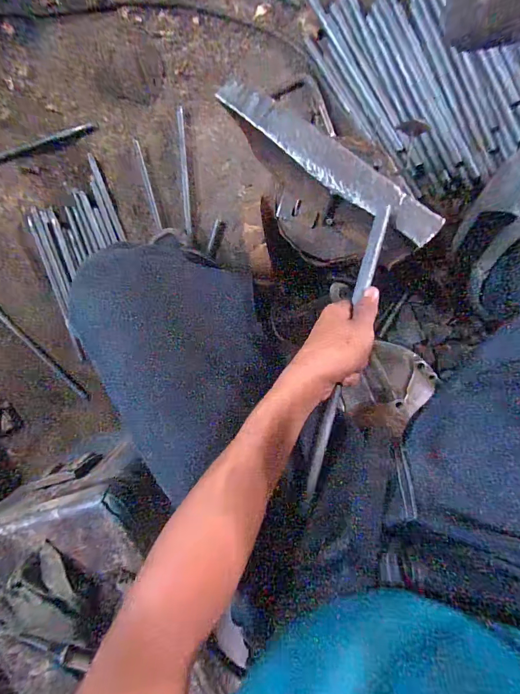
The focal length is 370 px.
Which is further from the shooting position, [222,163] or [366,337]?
[222,163]

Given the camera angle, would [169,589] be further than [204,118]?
No

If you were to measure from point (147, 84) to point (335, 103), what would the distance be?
39.3 cm

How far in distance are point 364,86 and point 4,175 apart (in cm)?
78.8

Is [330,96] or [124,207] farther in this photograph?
[124,207]

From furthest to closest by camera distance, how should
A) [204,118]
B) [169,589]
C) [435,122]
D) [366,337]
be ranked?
[204,118] → [435,122] → [366,337] → [169,589]

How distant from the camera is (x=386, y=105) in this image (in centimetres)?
71.1

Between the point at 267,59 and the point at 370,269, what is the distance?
0.599 m

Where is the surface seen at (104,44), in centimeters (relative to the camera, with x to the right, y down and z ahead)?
(-32.1, -62.4, 76.0)

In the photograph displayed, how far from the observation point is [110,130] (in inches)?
31.24

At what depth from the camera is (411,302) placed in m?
0.781

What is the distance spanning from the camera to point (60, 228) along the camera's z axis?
0.827 metres

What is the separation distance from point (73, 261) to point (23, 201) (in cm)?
16.4

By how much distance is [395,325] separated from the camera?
0.797 metres

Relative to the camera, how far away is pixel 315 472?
364mm

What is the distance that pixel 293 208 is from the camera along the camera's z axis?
599 mm

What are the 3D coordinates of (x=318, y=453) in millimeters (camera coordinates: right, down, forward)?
(58, 106, 368)

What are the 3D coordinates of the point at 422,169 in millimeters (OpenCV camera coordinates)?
(316, -346, 718)

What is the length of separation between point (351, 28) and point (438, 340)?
62.7cm

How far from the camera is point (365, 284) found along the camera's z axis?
394 millimetres

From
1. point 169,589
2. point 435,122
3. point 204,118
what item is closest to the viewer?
point 169,589

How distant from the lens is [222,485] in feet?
0.997

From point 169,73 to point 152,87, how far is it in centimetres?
4.6
